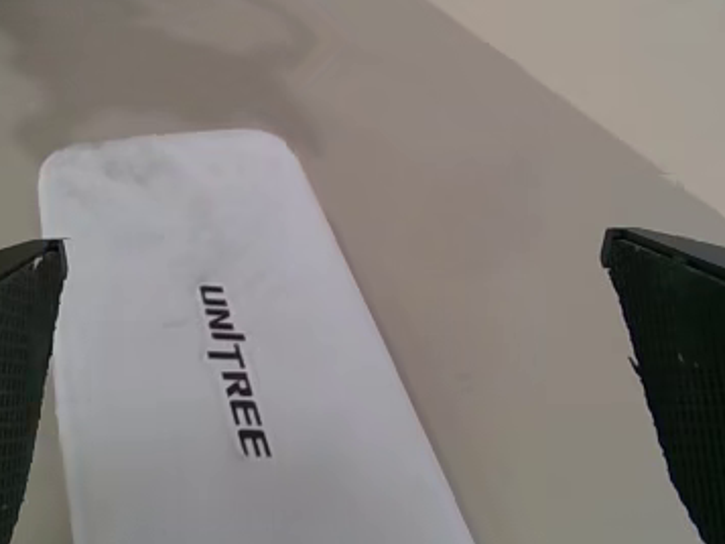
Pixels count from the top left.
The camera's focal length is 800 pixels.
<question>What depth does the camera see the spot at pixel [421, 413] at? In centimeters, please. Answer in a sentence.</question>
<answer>The spot at pixel [421, 413] has a depth from the camera of 23.7 centimetres.</answer>
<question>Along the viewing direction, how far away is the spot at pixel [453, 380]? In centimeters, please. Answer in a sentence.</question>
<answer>Seen from the camera, the spot at pixel [453, 380] lies at a depth of 24.7 centimetres.</answer>
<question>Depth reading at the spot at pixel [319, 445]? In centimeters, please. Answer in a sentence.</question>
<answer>Measured from the camera, the spot at pixel [319, 445] is 22.0 centimetres away.</answer>
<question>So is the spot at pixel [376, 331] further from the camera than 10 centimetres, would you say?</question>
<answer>Yes.</answer>
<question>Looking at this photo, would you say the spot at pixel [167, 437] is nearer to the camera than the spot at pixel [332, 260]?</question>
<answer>Yes.</answer>
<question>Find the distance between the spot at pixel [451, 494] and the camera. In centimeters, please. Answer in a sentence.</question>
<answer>Relative to the camera, the spot at pixel [451, 494] sits at a depth of 21.8 centimetres.</answer>
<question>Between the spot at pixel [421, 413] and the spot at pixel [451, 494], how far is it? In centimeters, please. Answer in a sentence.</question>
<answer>In the real scene, the spot at pixel [451, 494] and the spot at pixel [421, 413] are separated by 2.6 centimetres, point to point.</answer>
